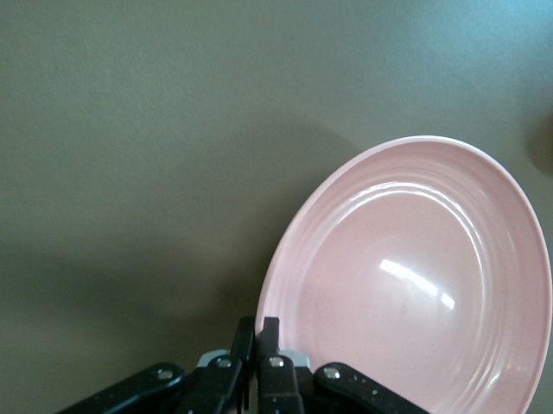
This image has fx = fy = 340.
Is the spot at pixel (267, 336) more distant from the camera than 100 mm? Yes.
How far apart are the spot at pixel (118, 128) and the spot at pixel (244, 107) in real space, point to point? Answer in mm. Looks like 71 mm.
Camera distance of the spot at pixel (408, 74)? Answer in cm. About 24.4 cm from the camera.
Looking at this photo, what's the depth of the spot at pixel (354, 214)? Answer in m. Its depth is about 0.170 m.
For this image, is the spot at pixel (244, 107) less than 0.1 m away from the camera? No.
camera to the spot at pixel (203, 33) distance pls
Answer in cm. Its depth is about 18.9 cm.
